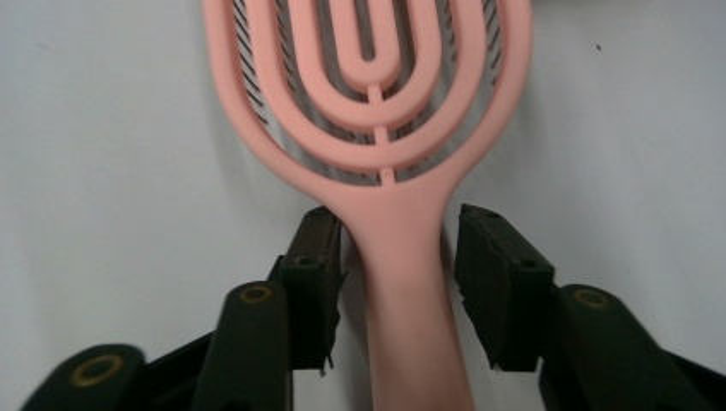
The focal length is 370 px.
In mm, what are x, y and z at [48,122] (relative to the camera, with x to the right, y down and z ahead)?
(-97, -26, 115)

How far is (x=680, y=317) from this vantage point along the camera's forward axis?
0.116 metres

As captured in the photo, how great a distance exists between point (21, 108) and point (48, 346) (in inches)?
2.87

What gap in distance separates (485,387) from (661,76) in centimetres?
11.9

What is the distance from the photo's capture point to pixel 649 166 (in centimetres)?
12.2

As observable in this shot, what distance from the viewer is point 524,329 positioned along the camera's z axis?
0.226ft

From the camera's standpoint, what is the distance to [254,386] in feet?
0.157

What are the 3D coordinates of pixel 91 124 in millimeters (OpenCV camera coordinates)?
(-84, -25, 115)

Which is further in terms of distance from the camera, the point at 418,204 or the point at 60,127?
the point at 60,127

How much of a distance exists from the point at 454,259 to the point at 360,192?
35 mm

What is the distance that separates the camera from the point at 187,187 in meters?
0.114

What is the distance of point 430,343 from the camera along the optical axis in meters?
0.075

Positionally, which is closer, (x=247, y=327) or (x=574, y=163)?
(x=247, y=327)

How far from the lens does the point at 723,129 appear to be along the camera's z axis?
12.5 cm

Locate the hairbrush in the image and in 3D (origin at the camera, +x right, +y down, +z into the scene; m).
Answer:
[372,103], at (0.002, -0.021, 0.078)

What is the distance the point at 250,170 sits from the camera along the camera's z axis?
115mm

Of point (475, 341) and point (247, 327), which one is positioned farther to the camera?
point (475, 341)

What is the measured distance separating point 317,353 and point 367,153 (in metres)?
0.041
